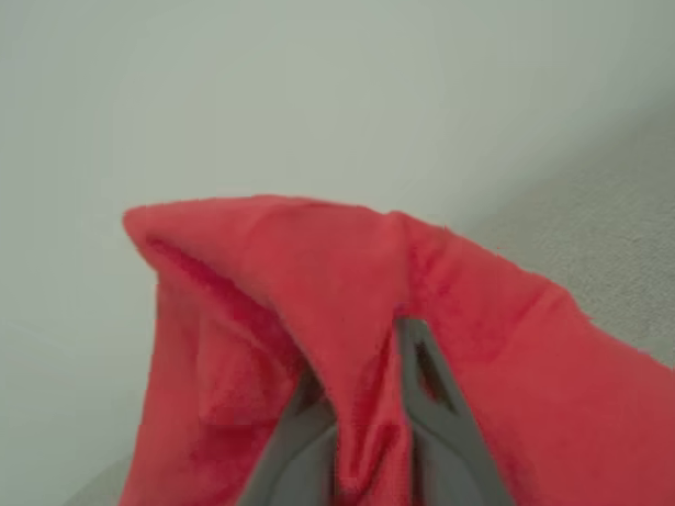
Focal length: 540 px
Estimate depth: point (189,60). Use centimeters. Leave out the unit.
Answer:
35.7
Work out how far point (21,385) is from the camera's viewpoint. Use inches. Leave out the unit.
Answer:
15.3
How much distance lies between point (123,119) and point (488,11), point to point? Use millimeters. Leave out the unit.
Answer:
295
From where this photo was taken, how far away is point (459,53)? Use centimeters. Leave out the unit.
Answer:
45.1
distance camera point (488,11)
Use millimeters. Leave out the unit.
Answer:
446
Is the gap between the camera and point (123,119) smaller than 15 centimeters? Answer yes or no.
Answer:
no
